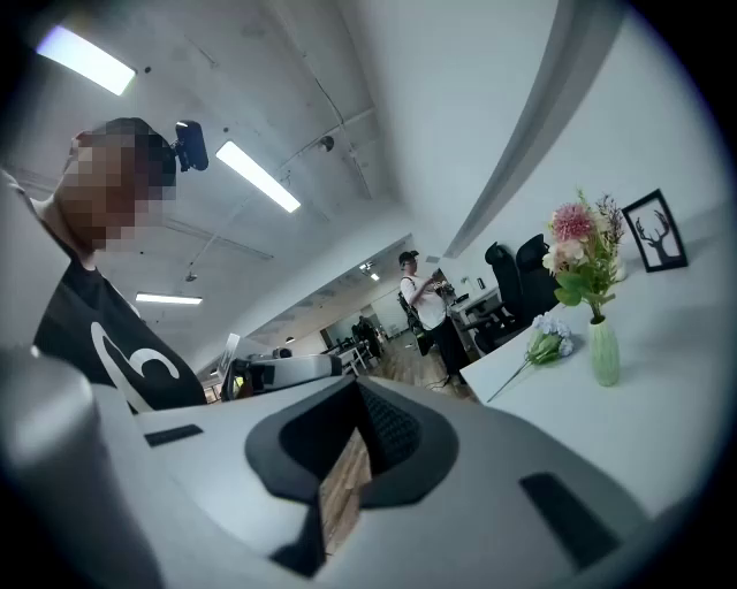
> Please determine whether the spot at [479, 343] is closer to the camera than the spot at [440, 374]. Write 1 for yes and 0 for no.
1
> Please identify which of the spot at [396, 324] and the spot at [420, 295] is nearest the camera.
the spot at [420, 295]
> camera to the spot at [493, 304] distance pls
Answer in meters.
around 1.68 m
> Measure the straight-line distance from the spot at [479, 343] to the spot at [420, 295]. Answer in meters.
around 0.78 m
